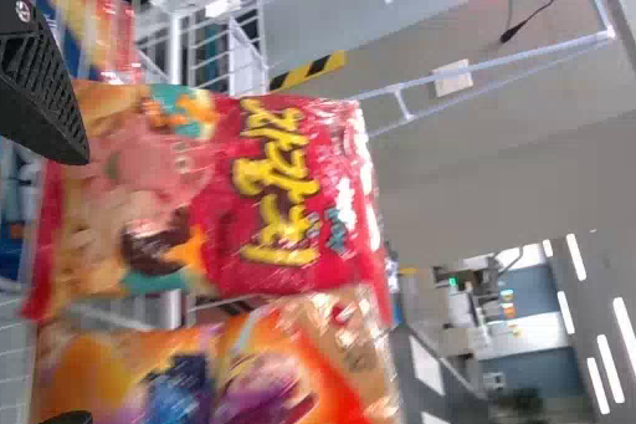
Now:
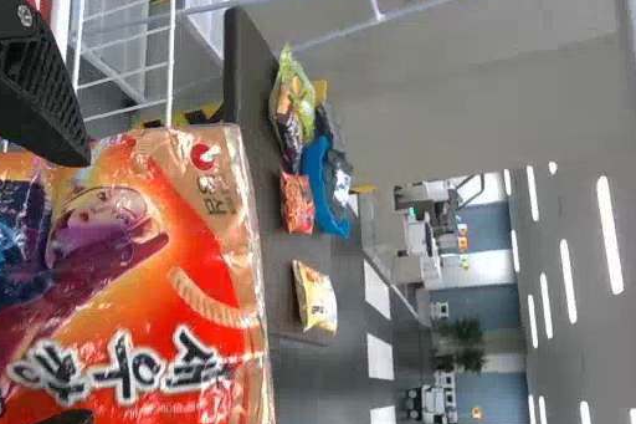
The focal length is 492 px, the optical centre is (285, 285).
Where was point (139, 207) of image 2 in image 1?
[289, 370]
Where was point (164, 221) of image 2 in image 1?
[311, 382]
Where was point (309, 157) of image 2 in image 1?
hidden
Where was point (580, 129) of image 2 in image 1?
[619, 197]
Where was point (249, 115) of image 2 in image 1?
hidden
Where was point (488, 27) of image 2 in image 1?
[512, 116]
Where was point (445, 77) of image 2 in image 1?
[477, 164]
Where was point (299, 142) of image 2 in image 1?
hidden
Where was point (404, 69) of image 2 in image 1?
[436, 160]
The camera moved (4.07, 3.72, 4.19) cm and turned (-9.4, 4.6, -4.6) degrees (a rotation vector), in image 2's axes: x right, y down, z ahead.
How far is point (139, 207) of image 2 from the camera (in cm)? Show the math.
In image 1: (289, 370)
Lens distortion: small
Corrected for the turn = (289, 370) rotated by (9.4, -4.6, 4.6) degrees = (246, 287)
Disparity in x = 246 - 139 = 107 px
Pixels from centre = 246 - 285 = -39 px
Depth = (focal length · move right - pixels from centre · move ahead) / disparity = (492 · 4.07 - (-39) · 4.19) / 107 = (2002.44 - (-163.41)) / 107 = 2165.85 / 107 = 20.2 cm
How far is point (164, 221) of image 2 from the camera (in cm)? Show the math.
In image 1: (311, 382)
Lens distortion: small
Corrected for the turn = (311, 382) rotated by (9.4, -4.6, 4.6) degrees = (267, 300)
Disparity in x = 267 - 164 = 103 px
Pixels from centre = 267 - 285 = -18 px
Depth = (focal length · move right - pixels from centre · move ahead) / disparity = (492 · 4.07 - (-18) · 4.19) / 103 = (2002.44 - (-75.42)) / 103 = 2077.86 / 103 = 20.2 cm
